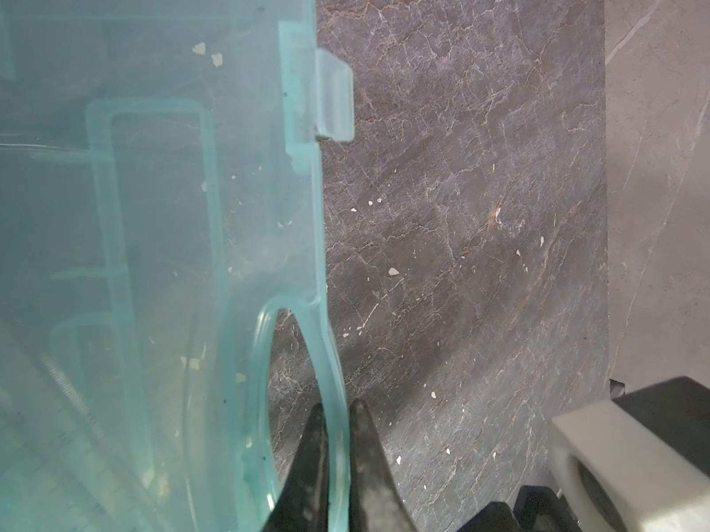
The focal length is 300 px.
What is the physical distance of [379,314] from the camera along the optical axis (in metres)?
0.194

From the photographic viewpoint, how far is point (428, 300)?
22.2 centimetres

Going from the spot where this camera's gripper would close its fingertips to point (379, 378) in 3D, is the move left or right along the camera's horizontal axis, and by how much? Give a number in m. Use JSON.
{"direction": "right", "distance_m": 0.021}

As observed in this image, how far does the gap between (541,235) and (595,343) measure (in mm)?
234

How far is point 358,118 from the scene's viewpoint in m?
0.168

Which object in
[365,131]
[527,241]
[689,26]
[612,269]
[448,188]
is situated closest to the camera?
[365,131]

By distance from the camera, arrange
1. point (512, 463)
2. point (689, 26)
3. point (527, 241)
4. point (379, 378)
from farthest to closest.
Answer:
point (689, 26) > point (512, 463) > point (527, 241) > point (379, 378)

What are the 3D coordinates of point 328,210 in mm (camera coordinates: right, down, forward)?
(-15, -29, 163)

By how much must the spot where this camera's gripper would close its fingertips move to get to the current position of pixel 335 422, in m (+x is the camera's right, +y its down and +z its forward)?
(-0.001, -0.006, -0.011)

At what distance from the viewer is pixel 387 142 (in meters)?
0.182

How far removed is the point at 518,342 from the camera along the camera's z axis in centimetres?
30.9

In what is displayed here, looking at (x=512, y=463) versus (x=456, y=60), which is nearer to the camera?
(x=456, y=60)

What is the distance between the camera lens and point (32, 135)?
3.23 inches

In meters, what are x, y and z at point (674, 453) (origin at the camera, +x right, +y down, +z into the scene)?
(0.077, 0.042, 0.078)

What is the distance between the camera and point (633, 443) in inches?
3.28

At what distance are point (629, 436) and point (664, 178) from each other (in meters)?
0.491

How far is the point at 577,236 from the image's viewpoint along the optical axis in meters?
0.367

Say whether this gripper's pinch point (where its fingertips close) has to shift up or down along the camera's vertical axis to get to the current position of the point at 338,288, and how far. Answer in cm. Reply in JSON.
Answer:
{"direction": "up", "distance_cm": 3.5}

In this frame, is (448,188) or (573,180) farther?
(573,180)

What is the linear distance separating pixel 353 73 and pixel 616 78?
425 millimetres

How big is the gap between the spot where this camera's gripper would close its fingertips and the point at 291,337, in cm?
6.9

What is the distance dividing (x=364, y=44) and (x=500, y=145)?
149mm

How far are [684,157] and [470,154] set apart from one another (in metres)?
0.365

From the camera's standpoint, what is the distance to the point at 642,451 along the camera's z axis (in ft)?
0.267

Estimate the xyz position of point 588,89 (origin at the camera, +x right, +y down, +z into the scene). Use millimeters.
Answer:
(263, -188, 345)

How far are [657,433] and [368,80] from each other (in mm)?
180

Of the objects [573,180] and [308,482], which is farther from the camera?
[573,180]
